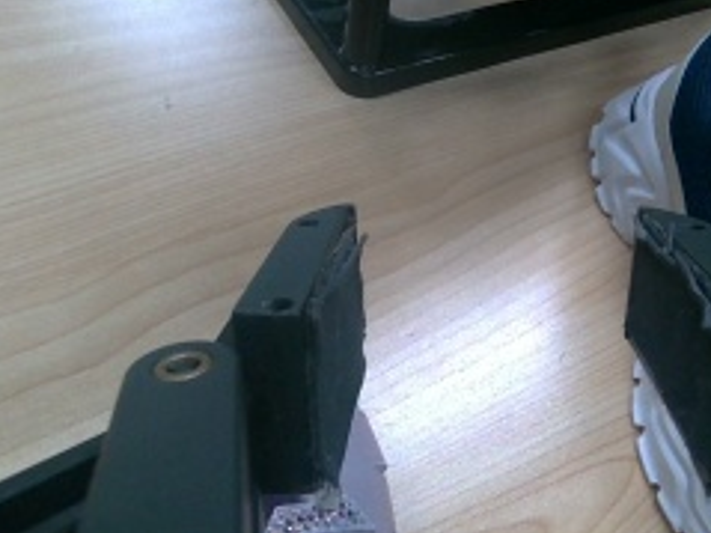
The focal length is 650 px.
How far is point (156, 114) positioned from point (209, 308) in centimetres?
9.3

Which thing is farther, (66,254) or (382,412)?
(66,254)

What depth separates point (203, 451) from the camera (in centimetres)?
6.5

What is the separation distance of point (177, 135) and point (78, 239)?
0.187ft

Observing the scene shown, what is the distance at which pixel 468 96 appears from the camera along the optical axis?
29.4 centimetres

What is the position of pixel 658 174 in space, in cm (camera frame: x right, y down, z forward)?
(11.4, -3.5, 22.9)

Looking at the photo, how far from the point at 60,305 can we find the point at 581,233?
19.0 cm

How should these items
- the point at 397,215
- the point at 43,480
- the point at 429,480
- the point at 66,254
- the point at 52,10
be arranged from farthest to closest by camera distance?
1. the point at 52,10
2. the point at 397,215
3. the point at 66,254
4. the point at 429,480
5. the point at 43,480

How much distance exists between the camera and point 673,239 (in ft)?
0.30

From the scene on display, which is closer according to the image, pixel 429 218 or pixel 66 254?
pixel 66 254

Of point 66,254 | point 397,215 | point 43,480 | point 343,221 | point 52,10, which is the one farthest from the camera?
point 52,10

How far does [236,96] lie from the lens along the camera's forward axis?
0.28 metres

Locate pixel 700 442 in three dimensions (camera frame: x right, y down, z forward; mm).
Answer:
(46, 24, 80)

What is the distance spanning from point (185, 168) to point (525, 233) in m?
0.13

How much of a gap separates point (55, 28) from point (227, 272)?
5.67 inches

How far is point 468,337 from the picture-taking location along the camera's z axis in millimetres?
225

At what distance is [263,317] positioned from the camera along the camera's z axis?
8.0 cm

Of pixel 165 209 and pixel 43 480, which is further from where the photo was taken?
pixel 165 209

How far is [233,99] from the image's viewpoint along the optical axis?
0.28 meters

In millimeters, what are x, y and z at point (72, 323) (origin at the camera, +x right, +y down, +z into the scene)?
(-87, 18, 218)

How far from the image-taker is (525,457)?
0.661 feet

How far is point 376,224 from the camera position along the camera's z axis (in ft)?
0.82
